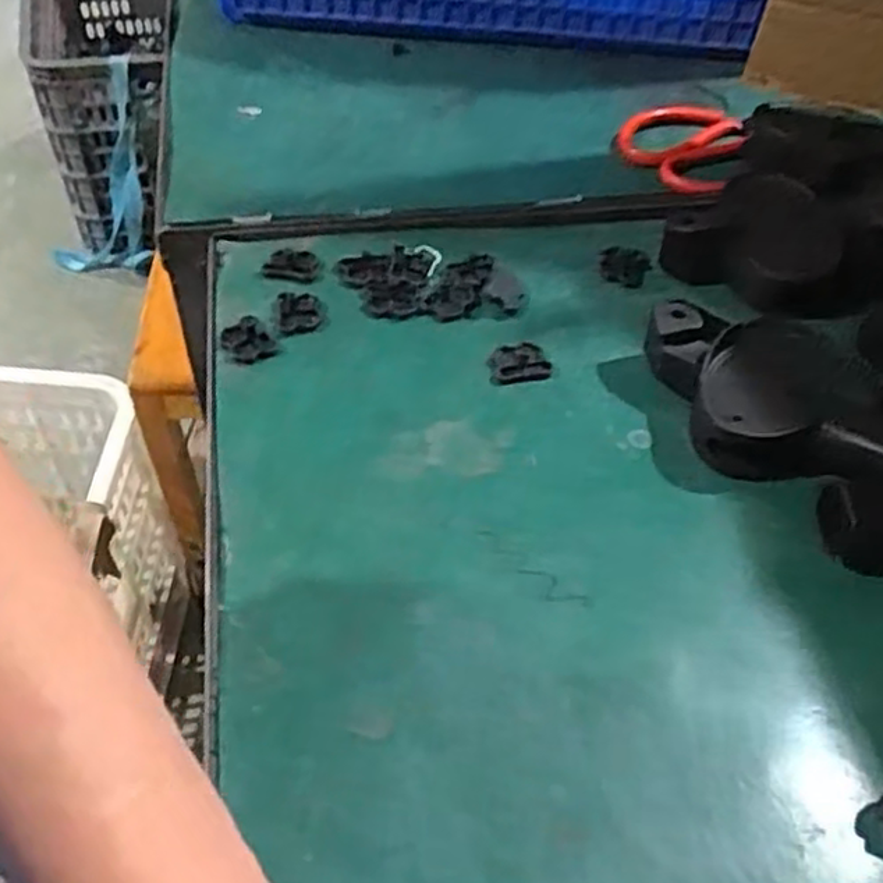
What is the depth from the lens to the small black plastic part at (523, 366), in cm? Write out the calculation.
Opposite edges: (488, 368), (550, 360)
Real span across the line of sight ≈ 3.4 cm
Apparent span = √((550 − 488)² + (368 − 360)²) = 63 px
Focal length ≈ 900 px
Distance from the camera = focal length × real span / apparent span = 900 × 3.4 / 63 = 48.6 cm
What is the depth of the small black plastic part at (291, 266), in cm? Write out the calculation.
Opposite edges: (263, 263), (321, 272)
Real span across the line of sight ≈ 3.5 cm
Apparent span = √((321 − 263)² + (272 − 263)²) = 59 px
Distance from the camera = focal length × real span / apparent span = 900 × 3.5 / 59 = 53.4 cm
